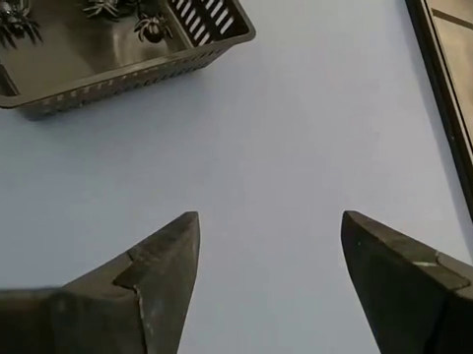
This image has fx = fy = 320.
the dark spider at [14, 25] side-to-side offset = Left 14.9 cm.
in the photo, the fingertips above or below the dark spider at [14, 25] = Below.
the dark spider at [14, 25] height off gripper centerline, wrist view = Up 7.4 cm.
